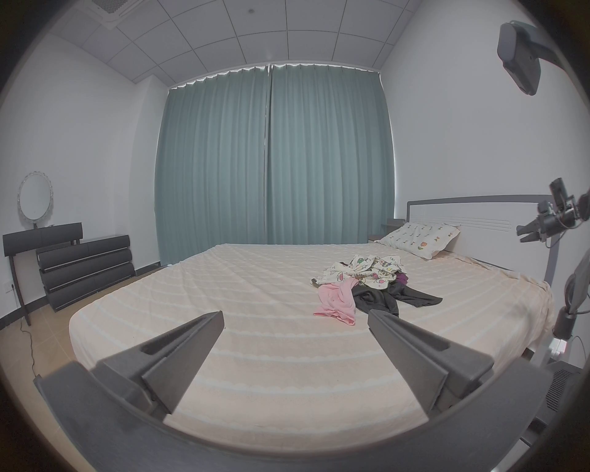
[request] Could you check which is nearer to the camera, point [414, 147] or point [300, 119]?
[A] point [414, 147]
[B] point [300, 119]
[reply] [A]
[request] What's the distance from my viewpoint to point [159, 150]?
[A] 1.73 m
[B] 3.17 m
[reply] [A]
[request] Give the depth of point [340, 224] relative to the camera.
[A] 3.44 m
[B] 1.88 m
[C] 6.31 m
[D] 1.02 m
[reply] [B]
[request] What's the camera's distance to point [353, 188]?
[A] 1.10 m
[B] 3.03 m
[C] 1.82 m
[reply] [C]
[request] From this vantage point, how far off is point [416, 261]?
[A] 2.84 m
[B] 1.58 m
[C] 0.88 m
[D] 0.49 m
[reply] [C]
[request] What is the distance between the camera and point [352, 110]?
[A] 4.52 m
[B] 1.68 m
[C] 2.75 m
[reply] [B]
[request] Give an estimate of the distance between point [416, 261] and point [352, 110].
[A] 1.00 m
[B] 1.97 m
[reply] [B]
[request] Distance of point [340, 224] relative to point [300, 119]?
[A] 0.56 m
[B] 2.20 m
[C] 1.39 m
[D] 0.88 m
[reply] [C]
